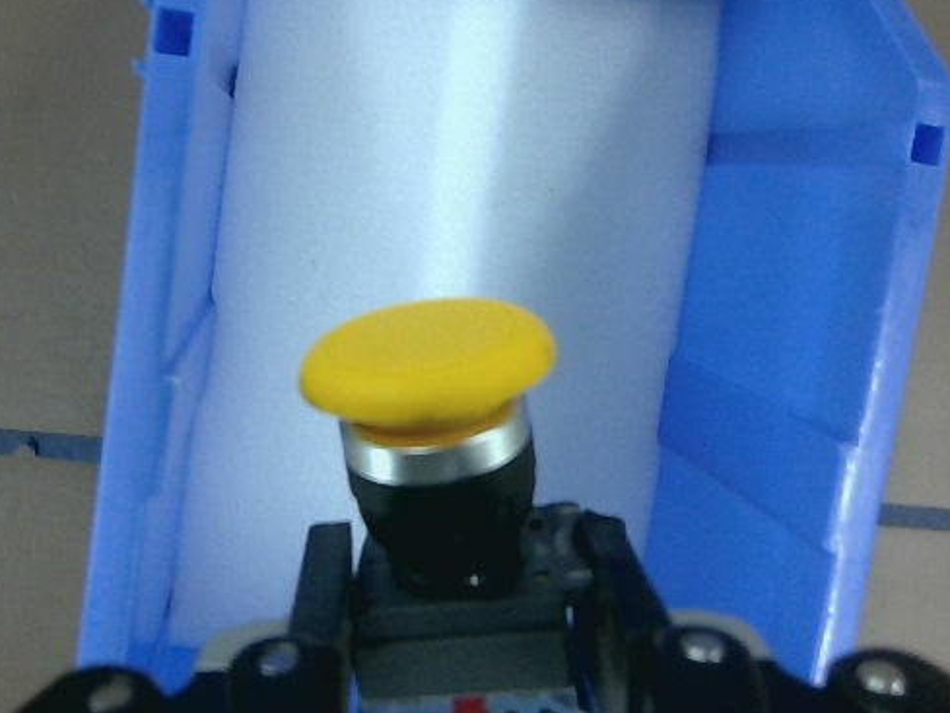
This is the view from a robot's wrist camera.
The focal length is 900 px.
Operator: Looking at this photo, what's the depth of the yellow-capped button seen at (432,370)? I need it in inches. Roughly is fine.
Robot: Looks like 6 inches.
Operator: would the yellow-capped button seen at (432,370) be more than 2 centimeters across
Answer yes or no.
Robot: Yes
